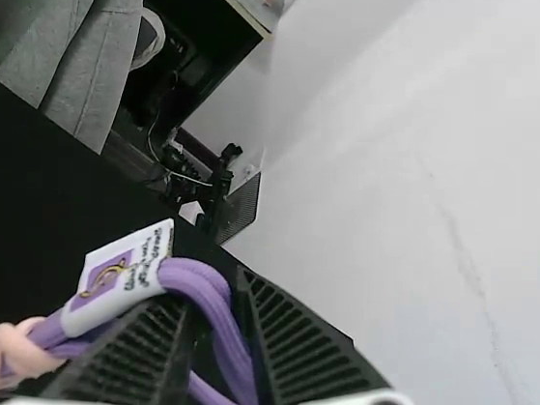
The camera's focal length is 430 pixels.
Say the depth of pixel (x=97, y=244).
(a) 47.1 cm
(b) 93.7 cm
(a)
For this image, is pixel (x=336, y=381) less than 20 cm away from the camera?
(a) Yes
(b) No
(a)
Where along the depth axis is pixel (x=127, y=368), counting from the camera?
(a) 14.1 cm
(b) 8.8 cm
(c) 3.4 cm
(d) 5.5 cm
(b)
Compute the depth of pixel (x=112, y=403) in camera coordinates.
(a) 29.5 cm
(b) 8.2 cm
(c) 4.3 cm
(d) 15.6 cm
(b)
I need the actual distance from pixel (x=119, y=364) to pixel (x=97, y=244), not the on-screen one.
(a) 129.1 cm
(b) 73.1 cm
(c) 41.3 cm
(c)
